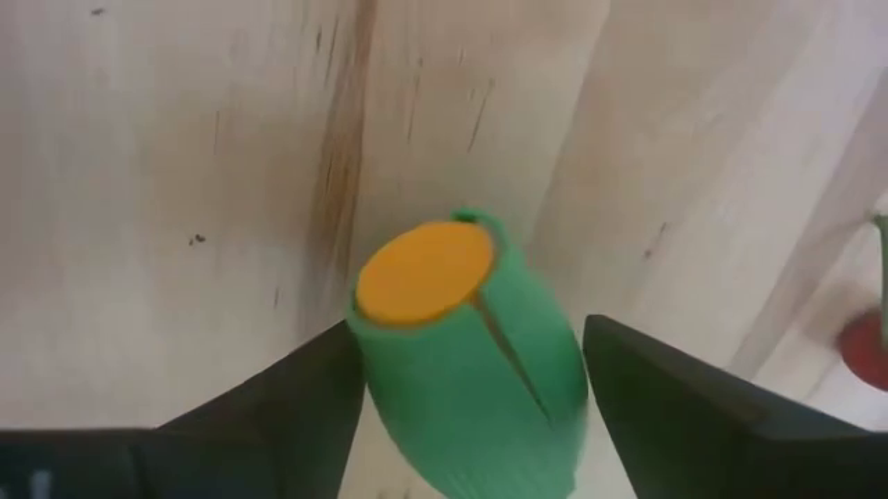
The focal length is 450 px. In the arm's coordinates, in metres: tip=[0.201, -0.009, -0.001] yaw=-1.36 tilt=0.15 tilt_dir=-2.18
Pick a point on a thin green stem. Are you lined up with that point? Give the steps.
Thin green stem: pixel (880, 219)
Going straight down, the gripper lands at: (484, 327)
Error right in the picture ~ 0.115 m
Error up in the picture ~ 0.018 m
Picture right, in the arm's axes = (cos(yaw), sin(yaw)) = (cos(-1.36), sin(-1.36)) = (0.209, -0.978)
Picture up, in the arm's axes = (-sin(yaw), cos(yaw)) = (0.978, 0.209)
Move = error right * picture right + error up * picture up = 0.115 * (0.209, -0.978) + 0.018 * (0.978, 0.209) = (0.042, -0.109) m
Goal = tip + move = (0.201, -0.009) + (0.042, -0.109) = (0.243, -0.118) m
Distance to move = sqrt(0.042**2 + (-0.109)**2) = 0.117 m
Lined up (within 0.02 m)? 0.117 >= 0.02, so no
